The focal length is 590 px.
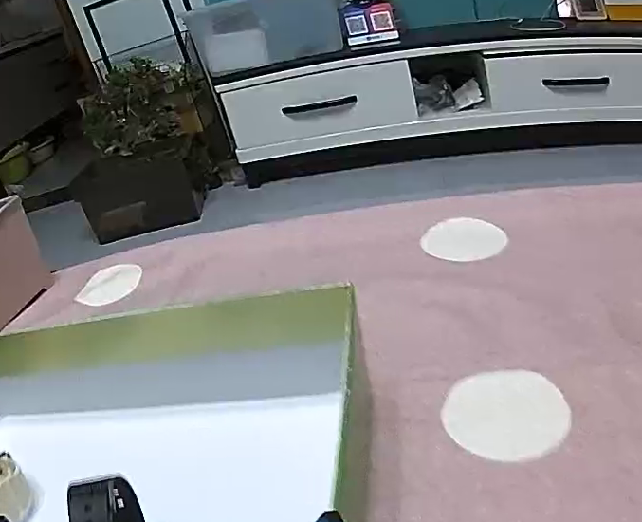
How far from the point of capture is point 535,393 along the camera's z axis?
0.310 meters

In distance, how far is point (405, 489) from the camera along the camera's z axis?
0.879ft

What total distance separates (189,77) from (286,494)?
6.123 feet

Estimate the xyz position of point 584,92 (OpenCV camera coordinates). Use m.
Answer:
(0.858, -0.556, 1.678)

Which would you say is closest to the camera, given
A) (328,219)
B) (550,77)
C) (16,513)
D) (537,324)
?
(16,513)

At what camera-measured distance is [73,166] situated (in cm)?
298.3

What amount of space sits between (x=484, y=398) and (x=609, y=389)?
76mm

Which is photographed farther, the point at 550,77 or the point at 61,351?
the point at 550,77

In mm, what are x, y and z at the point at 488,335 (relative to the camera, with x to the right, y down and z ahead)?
(108, 43, 362)

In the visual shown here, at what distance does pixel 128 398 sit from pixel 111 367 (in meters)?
0.025

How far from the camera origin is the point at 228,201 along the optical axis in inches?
74.98

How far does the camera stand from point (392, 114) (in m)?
1.787

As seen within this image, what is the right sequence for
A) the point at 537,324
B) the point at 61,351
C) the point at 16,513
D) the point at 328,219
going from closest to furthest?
1. the point at 16,513
2. the point at 61,351
3. the point at 537,324
4. the point at 328,219

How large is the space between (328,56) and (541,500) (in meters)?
1.649

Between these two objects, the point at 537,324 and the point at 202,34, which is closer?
the point at 537,324

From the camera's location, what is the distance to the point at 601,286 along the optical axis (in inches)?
15.15

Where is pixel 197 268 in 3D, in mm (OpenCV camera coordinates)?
(-109, 6, 514)

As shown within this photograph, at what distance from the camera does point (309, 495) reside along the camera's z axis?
270 millimetres

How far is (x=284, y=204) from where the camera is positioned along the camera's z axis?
1.791 meters

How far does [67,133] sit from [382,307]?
3.719 m

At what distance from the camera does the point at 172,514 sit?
0.889 ft

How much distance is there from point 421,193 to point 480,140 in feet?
1.128
